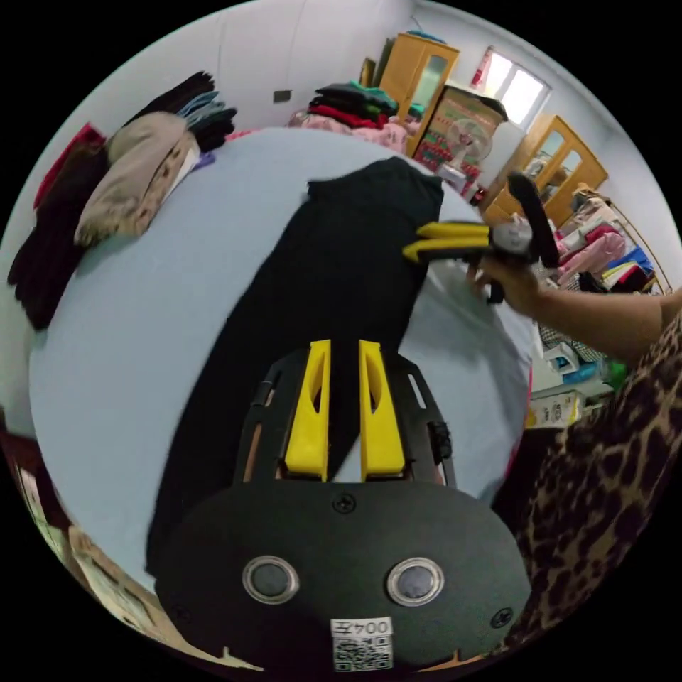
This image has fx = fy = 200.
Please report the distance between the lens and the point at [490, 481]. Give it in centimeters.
around 19.5 cm

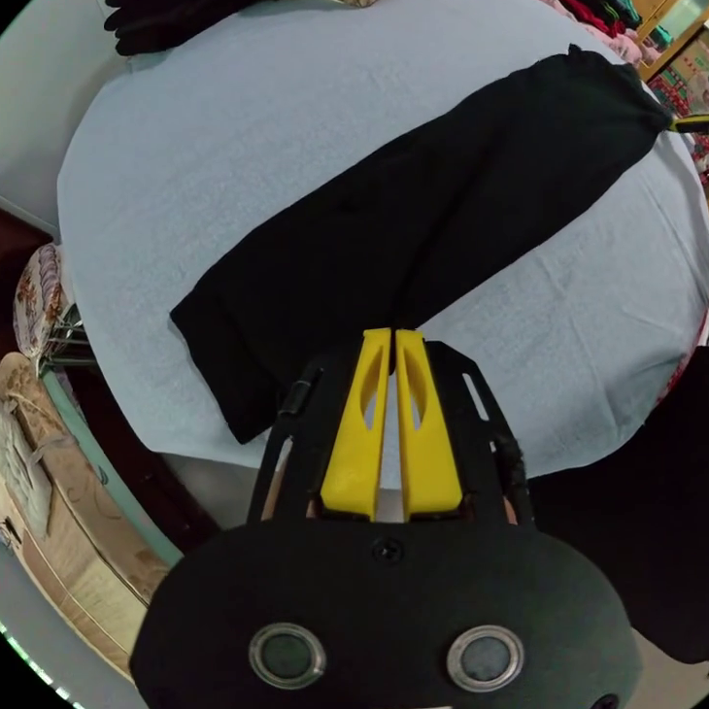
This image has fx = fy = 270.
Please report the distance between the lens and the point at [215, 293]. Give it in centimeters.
around 20.8 cm

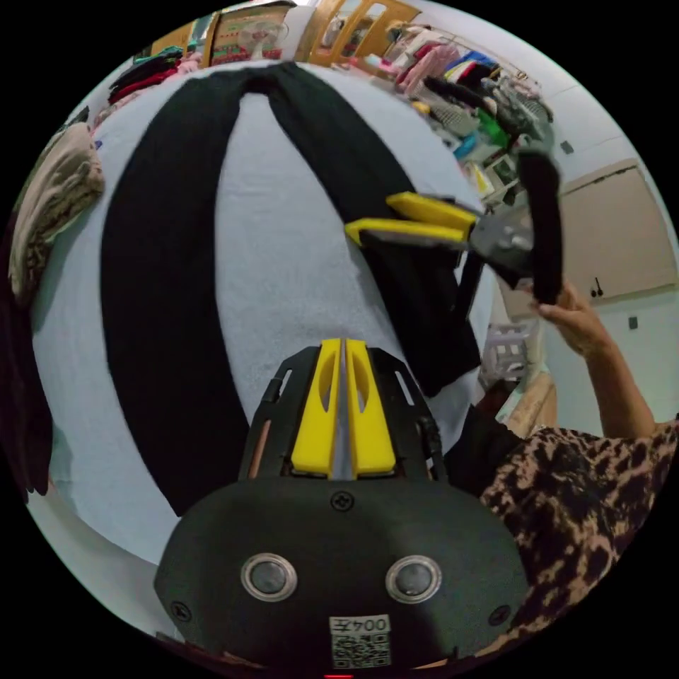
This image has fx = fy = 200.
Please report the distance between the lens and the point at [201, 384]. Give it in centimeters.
around 15.9 cm

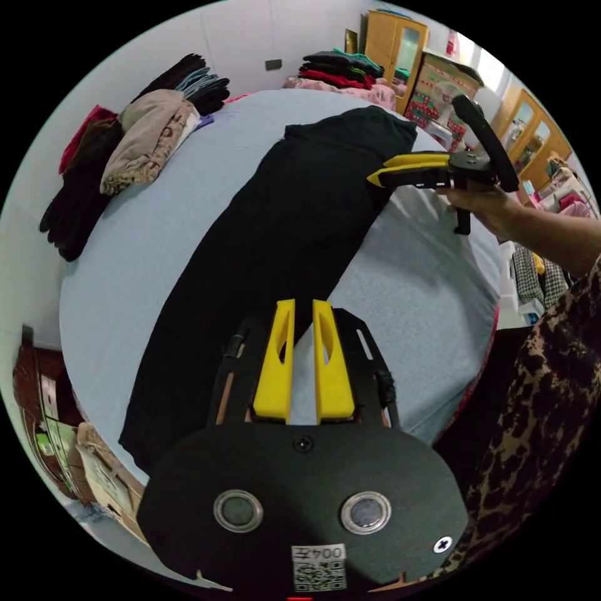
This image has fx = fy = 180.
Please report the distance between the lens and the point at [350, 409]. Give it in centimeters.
around 6.1 cm

